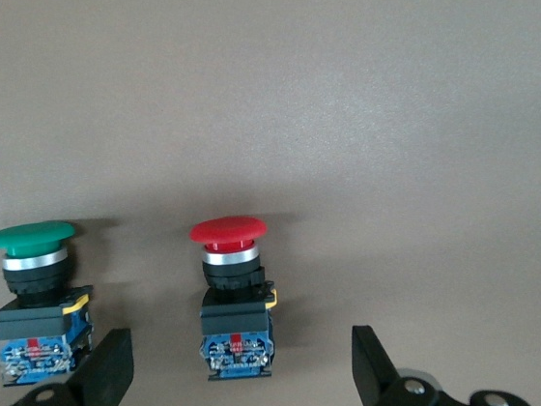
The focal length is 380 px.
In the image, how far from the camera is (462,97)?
203mm

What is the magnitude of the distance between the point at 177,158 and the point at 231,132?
33 millimetres

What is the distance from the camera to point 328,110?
203 millimetres

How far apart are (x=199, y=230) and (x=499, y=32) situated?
0.192 metres

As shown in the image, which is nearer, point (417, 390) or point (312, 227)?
point (417, 390)

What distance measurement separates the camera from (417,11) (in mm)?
198

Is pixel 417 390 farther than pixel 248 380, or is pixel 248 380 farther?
pixel 248 380

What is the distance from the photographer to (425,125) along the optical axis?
20.5 cm

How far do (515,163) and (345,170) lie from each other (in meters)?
0.096

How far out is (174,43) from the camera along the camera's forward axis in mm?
198

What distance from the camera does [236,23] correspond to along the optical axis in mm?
197

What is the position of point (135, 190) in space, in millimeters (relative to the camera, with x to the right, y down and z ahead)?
(-75, -7, 206)

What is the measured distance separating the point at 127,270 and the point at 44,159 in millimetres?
76

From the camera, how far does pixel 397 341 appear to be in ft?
0.714

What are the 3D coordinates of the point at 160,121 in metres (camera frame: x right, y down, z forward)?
(-0.060, -0.044, 0.202)

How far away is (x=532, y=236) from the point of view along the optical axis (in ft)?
0.697

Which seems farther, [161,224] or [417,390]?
[161,224]

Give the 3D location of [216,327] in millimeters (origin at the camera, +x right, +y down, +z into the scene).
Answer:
(-27, 62, 186)

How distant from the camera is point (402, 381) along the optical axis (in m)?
0.109

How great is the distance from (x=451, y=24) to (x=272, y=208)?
0.138 m

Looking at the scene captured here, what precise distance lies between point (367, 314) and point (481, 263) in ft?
0.233
